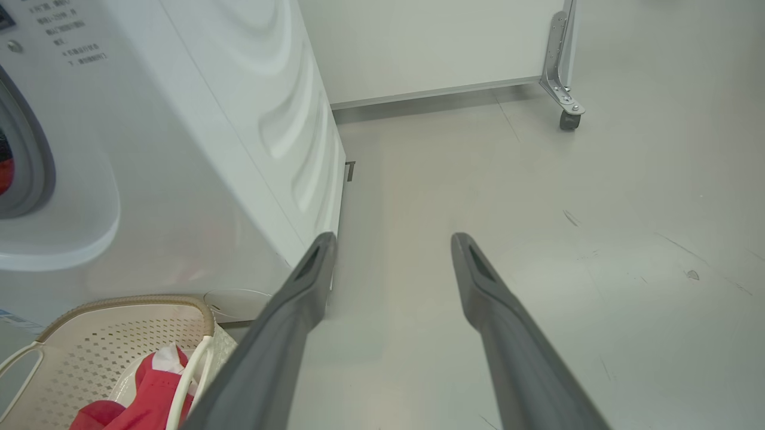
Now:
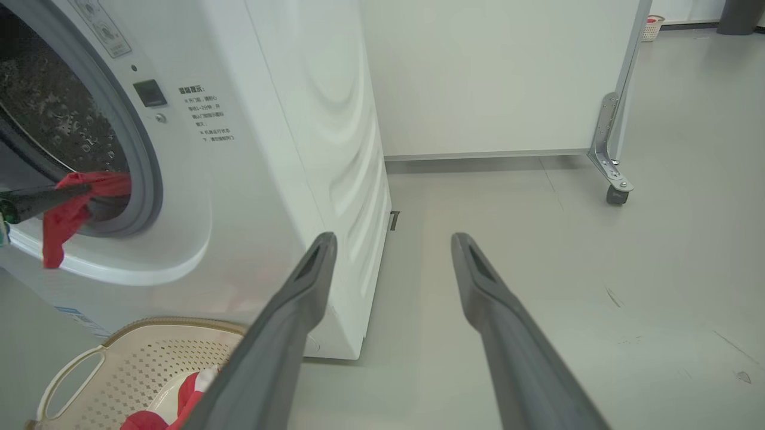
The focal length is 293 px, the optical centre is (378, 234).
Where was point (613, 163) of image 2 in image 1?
[565, 90]
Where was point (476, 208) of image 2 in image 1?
[433, 149]
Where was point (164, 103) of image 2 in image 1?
[11, 23]
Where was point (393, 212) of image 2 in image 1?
[348, 163]
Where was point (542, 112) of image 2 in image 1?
[492, 38]
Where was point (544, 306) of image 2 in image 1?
[506, 237]
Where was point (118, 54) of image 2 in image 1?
out of view
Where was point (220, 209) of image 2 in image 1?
[120, 158]
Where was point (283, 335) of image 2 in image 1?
on the gripper
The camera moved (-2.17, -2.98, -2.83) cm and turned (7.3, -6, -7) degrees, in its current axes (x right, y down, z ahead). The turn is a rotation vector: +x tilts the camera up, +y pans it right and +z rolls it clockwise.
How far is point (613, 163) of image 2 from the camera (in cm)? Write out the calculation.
Same point in image 1: (565, 90)
Lens distortion: too large to triangulate
Depth: about 76.6 cm
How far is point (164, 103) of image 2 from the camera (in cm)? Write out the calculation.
Same point in image 1: (11, 23)
Lens distortion: too large to triangulate
Depth: about 24.5 cm
